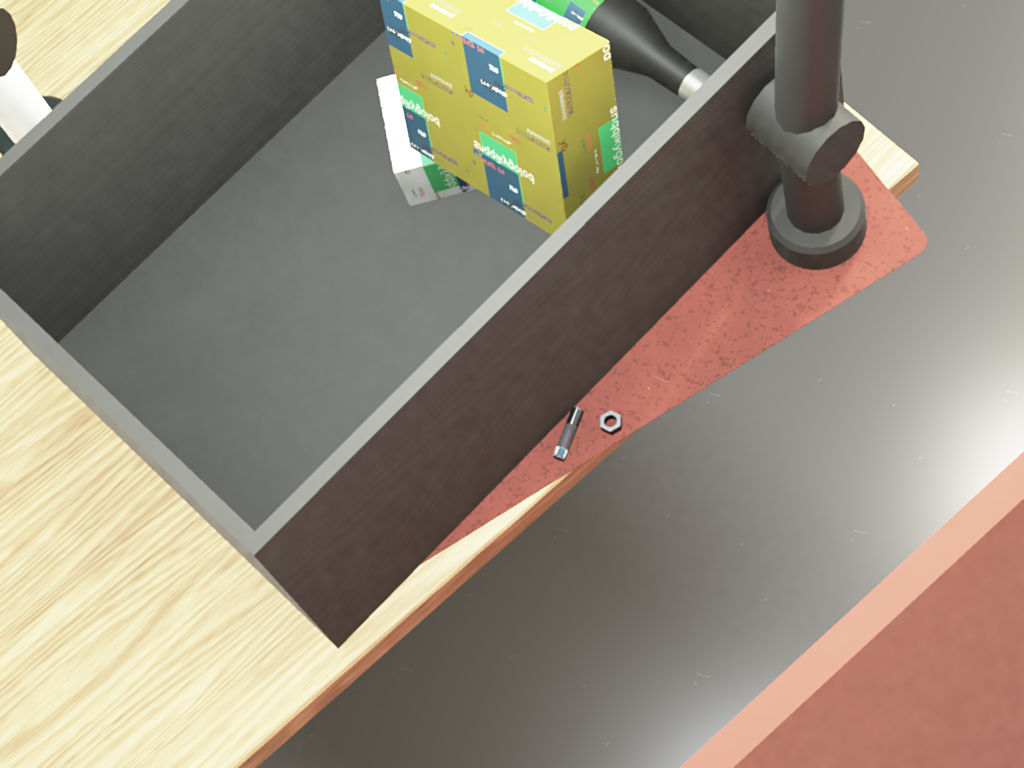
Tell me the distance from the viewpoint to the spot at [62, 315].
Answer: 1.8 metres
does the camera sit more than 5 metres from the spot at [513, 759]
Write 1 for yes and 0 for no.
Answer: 0
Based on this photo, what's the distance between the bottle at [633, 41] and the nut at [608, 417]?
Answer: 0.3 metres
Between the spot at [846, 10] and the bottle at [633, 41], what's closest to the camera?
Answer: the bottle at [633, 41]
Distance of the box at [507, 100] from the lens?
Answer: 1.5 metres
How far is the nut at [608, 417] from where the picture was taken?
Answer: 1.7 metres
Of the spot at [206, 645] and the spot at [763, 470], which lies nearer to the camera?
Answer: the spot at [206, 645]
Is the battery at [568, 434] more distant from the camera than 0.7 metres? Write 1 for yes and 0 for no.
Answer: 1
